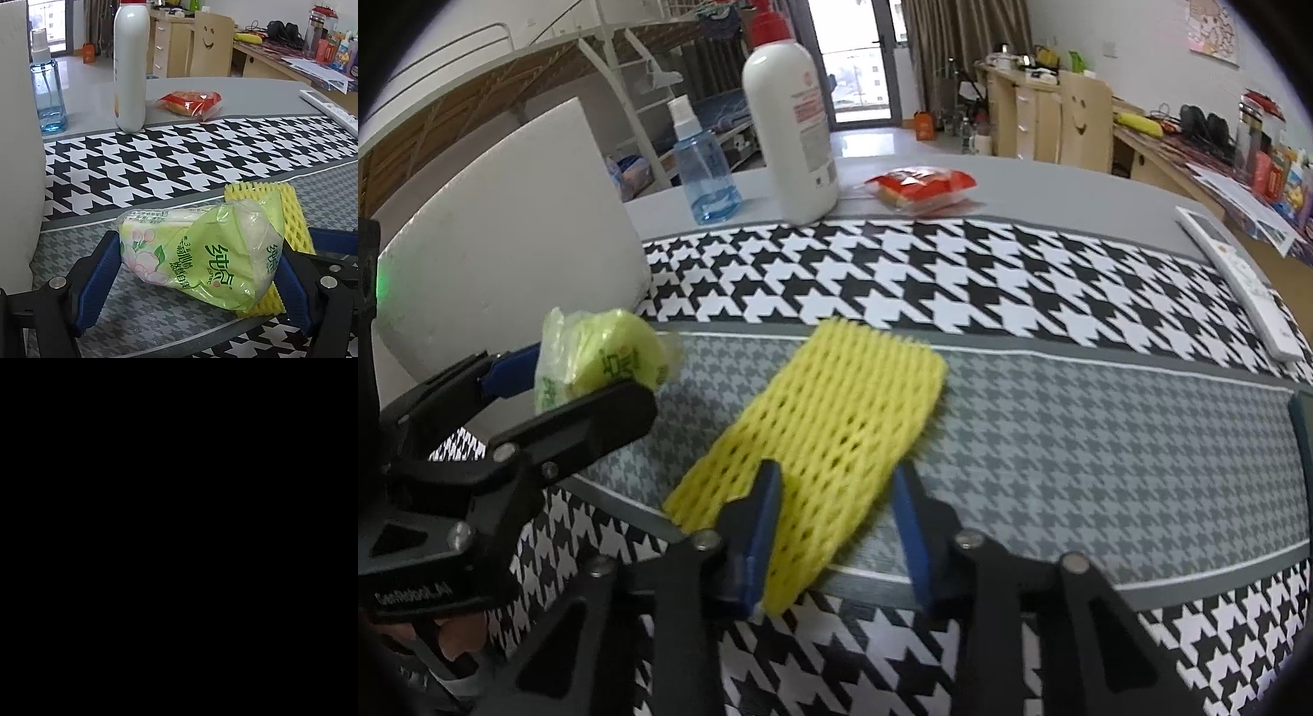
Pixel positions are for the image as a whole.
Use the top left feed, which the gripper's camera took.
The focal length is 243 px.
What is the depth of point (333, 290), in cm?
6.6
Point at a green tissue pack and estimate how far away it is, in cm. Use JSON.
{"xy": [203, 251], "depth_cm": 9.5}
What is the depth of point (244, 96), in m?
0.406
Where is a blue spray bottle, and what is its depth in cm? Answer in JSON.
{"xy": [47, 92], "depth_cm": 22.9}
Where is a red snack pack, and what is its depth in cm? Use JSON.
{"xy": [191, 102], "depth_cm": 30.9}
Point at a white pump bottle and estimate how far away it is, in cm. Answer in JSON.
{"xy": [130, 68], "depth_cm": 22.3}
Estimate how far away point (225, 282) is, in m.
0.091
